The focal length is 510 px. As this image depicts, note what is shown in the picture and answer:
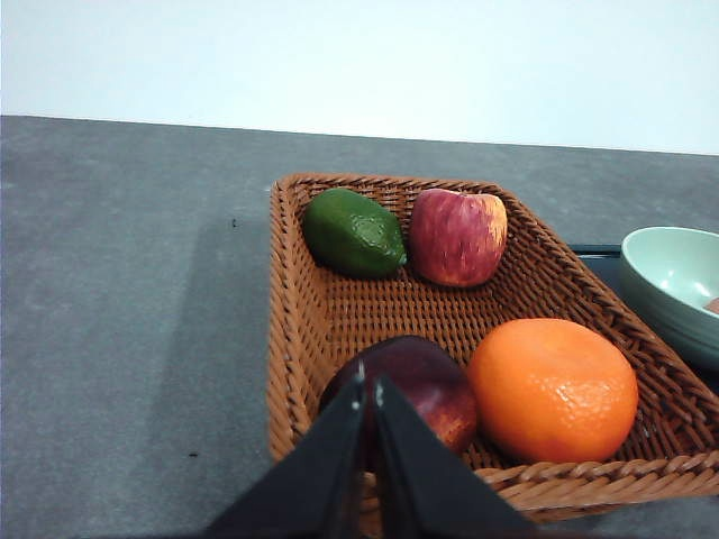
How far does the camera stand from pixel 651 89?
76.1 cm

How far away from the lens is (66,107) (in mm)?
631

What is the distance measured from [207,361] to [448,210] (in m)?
0.181

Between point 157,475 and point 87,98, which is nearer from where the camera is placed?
point 157,475

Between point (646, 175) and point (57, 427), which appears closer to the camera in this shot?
point (57, 427)

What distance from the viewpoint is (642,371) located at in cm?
25.6

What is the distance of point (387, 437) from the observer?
9.5 cm

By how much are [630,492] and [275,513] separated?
0.156 meters

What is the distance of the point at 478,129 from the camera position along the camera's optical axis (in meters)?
0.748

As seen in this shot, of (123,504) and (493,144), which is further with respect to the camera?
(493,144)

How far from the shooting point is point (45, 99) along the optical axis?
62.2cm

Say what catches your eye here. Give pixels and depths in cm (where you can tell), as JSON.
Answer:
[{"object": "egg", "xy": [713, 304]}, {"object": "green fruit", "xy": [354, 233], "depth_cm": 34.9}, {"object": "basket", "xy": [290, 338], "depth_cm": 22.7}, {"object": "bowl", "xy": [673, 282]}, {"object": "red-yellow apple", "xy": [457, 236], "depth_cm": 34.1}, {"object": "dark maroon fruit", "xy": [410, 387]}]

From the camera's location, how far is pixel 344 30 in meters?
0.642

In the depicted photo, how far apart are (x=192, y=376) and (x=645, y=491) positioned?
0.747ft

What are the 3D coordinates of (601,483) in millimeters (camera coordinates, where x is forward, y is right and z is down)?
(182, 81, 76)

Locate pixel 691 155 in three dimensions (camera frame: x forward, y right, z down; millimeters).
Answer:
(834, 516, -184)

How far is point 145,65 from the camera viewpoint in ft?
2.044

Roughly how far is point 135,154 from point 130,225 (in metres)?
0.174
